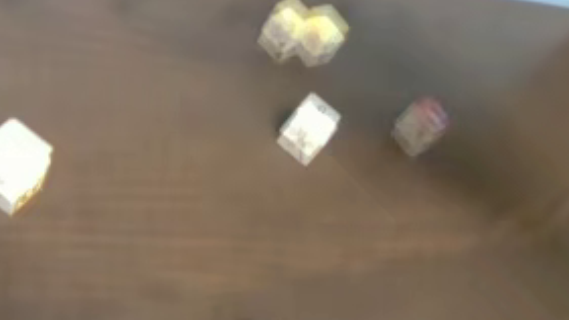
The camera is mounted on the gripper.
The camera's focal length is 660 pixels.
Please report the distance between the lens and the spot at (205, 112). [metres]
Roughly 0.499 m from the viewpoint.
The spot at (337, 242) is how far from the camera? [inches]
About 19.3 in.
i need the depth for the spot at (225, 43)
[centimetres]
Approximately 56.0 cm.
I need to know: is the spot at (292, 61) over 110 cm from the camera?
No
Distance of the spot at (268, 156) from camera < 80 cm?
Yes
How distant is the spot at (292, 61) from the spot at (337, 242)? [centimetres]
About 18.2 cm, straight-line.
